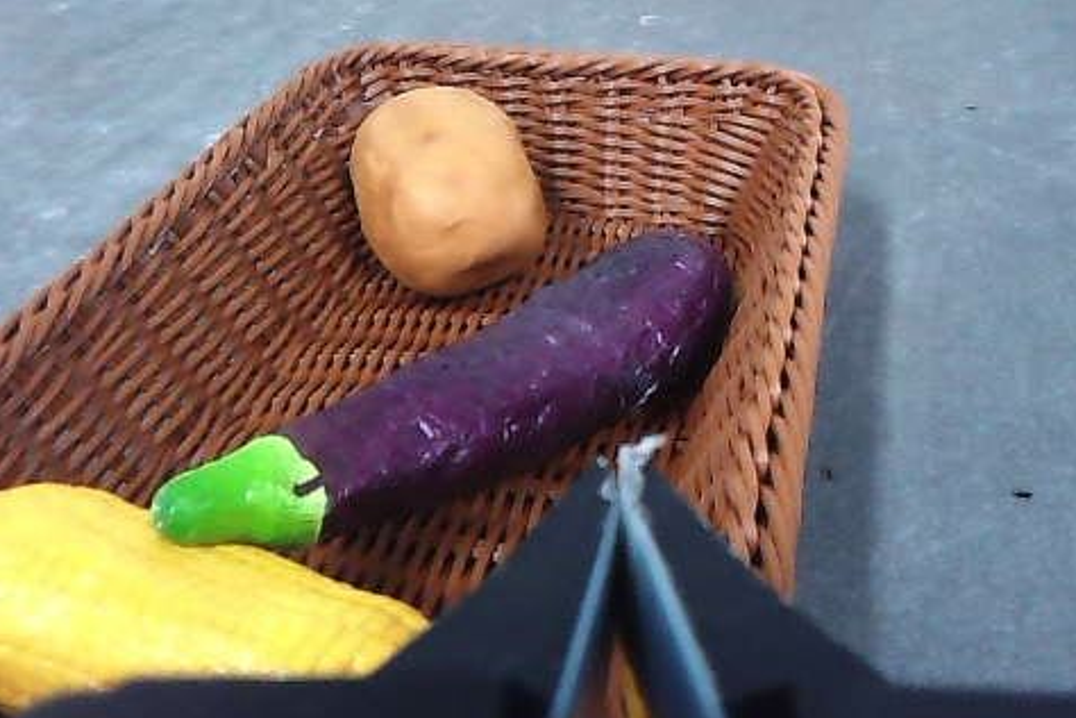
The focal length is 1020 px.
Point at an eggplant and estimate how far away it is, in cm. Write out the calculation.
Pixel: (514, 382)
Edge pixels: (422, 357), (485, 483)
Apparent size = √((485 - 422)² + (483 - 357)²) = 141 px
Real size ≈ 3.4 cm
Depth = focal length × real size / apparent size = 1020 × 3.4 / 141 = 24.6 cm
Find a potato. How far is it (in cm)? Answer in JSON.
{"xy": [450, 187], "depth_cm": 29.9}
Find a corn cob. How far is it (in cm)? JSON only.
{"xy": [141, 598], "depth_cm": 19.0}
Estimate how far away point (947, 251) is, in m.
0.379
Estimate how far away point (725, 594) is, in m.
0.093
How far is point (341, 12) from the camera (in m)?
0.585
